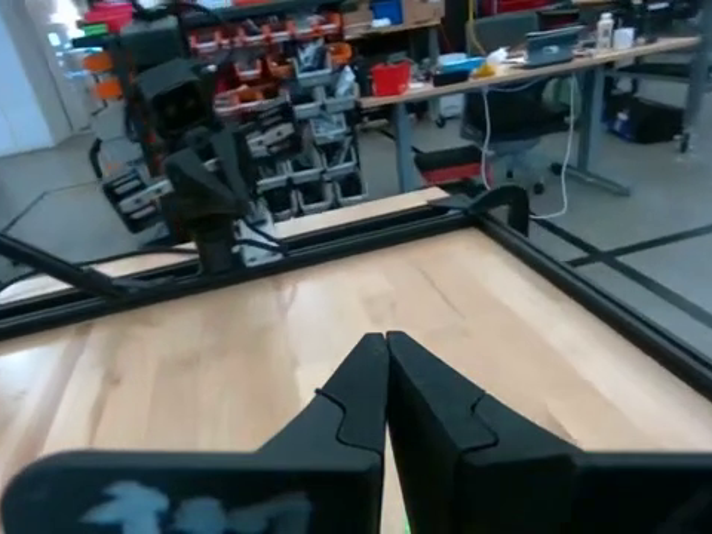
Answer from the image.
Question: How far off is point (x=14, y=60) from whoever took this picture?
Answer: 426.5 centimetres

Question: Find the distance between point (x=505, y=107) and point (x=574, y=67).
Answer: 47.0 centimetres

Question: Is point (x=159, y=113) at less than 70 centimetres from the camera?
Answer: yes

